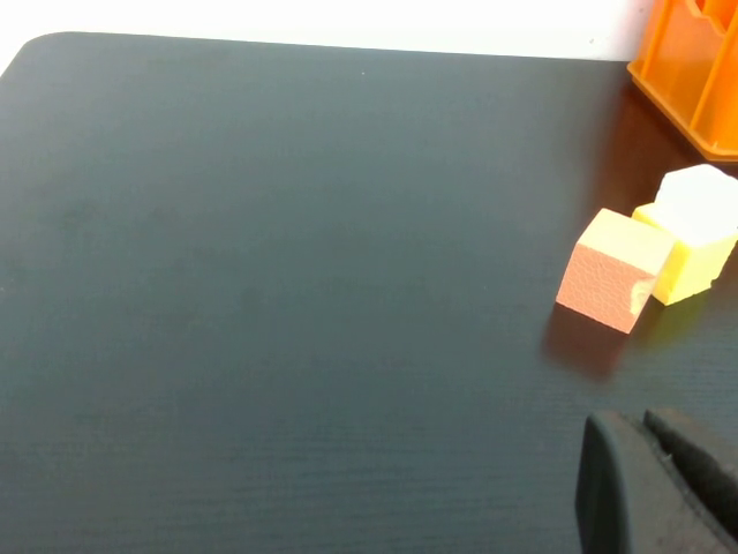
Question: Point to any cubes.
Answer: (640, 264)

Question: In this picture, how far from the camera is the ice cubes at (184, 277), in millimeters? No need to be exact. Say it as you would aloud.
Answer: no ice cubes visible

